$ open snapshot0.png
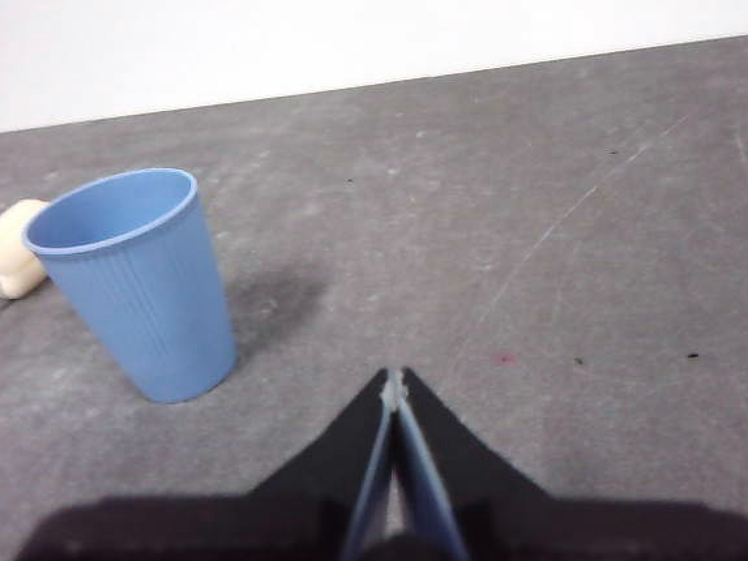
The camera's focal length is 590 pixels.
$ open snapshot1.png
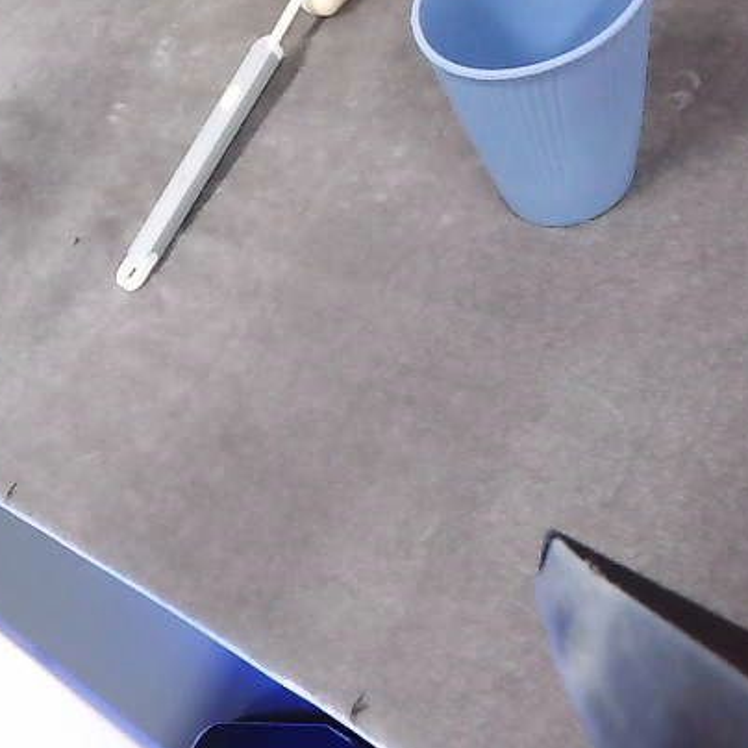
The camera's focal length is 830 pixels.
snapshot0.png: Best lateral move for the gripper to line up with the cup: left.
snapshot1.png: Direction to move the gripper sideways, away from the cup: left.
